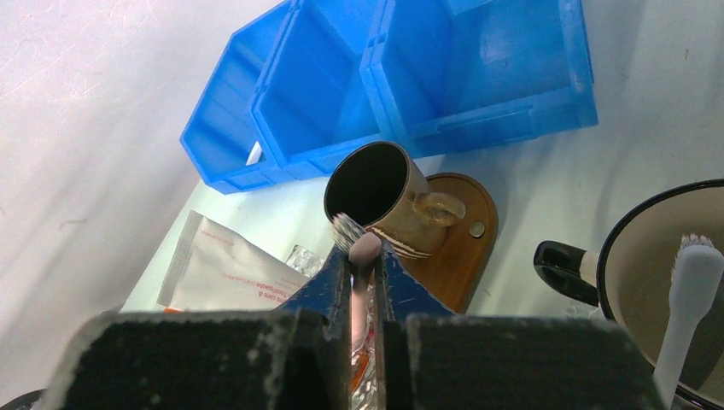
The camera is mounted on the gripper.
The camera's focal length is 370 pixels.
Between point [382, 74] and point [109, 197], what's closest to the camera?

point [382, 74]

What's farther from the viewpoint: point [473, 78] or point [216, 204]?

point [216, 204]

Point [279, 178] or point [38, 171], which one's closer?

point [279, 178]

At what distance from the camera does point [224, 24] appear, in millimetres? Leave out the unit.

690

Length of the straight line joining point [109, 197] and point [216, 204], in millimetres? Leave out the unit.

195

what is distance between point [224, 24] and point [473, 78]
Measure in millimetres. Leave out the unit.

533

Judging from the image, how far is point [38, 171] from point [279, 178], in millimetres? Leave out the unit.

390

